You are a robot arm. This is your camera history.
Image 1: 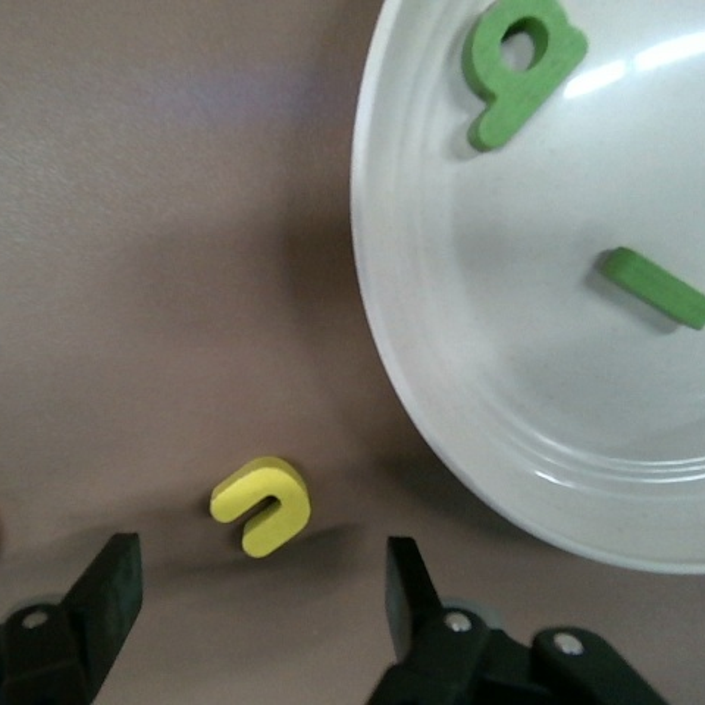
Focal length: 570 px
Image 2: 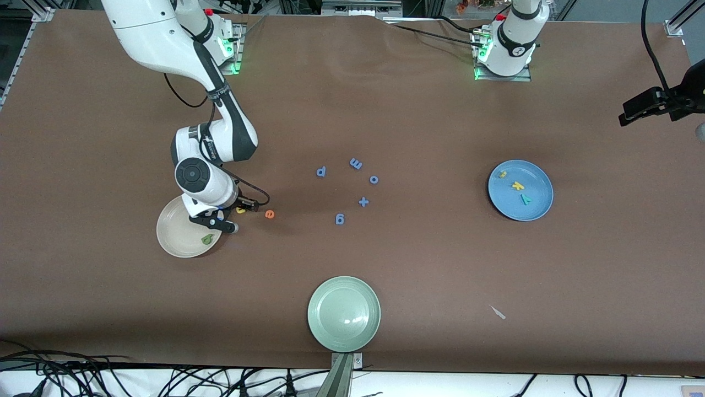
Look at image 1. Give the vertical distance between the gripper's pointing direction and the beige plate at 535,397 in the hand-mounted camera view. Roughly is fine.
up: 48 mm

